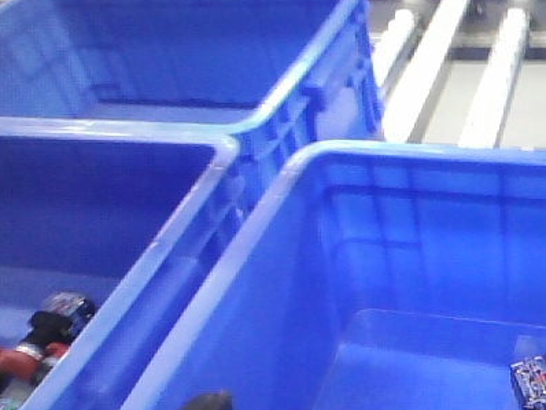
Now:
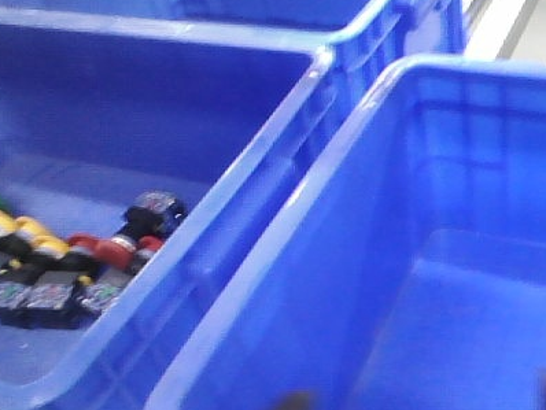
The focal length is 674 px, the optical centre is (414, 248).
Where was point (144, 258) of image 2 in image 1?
[48, 369]
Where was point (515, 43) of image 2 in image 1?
[432, 110]
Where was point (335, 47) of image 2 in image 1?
[240, 137]
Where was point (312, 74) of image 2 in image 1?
[216, 167]
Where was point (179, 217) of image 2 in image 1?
[90, 315]
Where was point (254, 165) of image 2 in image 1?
[153, 270]
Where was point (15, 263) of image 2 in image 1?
out of view
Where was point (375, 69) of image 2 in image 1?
[286, 153]
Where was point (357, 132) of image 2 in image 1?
[261, 227]
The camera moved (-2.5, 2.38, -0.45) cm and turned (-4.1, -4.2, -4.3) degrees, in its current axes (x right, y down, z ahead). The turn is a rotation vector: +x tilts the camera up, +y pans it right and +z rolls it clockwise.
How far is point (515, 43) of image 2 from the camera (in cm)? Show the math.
Same point in image 1: (432, 110)
Lens distortion: small
Without the rotation = (432, 110) rotated by (4.1, 4.2, 4.3) degrees = (495, 62)
Disparity in x = 495 - 515 = -20 px
Pixels from centre = 495 - 414 = 81 px
Depth = (focal length · move right - pixels from centre · move ahead) / disparity = (674 · (-2.5) - 81 · (-0.45)) / (-20) = (-1685 - (-36.45)) / (-20) = -1648.55 / (-20) = 82.4 cm
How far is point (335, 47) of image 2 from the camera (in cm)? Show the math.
Same point in image 1: (240, 137)
Lens distortion: small
Without the rotation = (240, 137) rotated by (4.1, 4.2, 4.3) degrees = (300, 78)
Disparity in x = 300 - 335 = -35 px
Pixels from centre = 300 - 414 = -114 px
Depth = (focal length · move right - pixels from centre · move ahead) / disparity = (674 · (-2.5) - (-114) · (-0.45)) / (-35) = (-1685 - 51.3) / (-35) = -1736.3 / (-35) = 49.6 cm
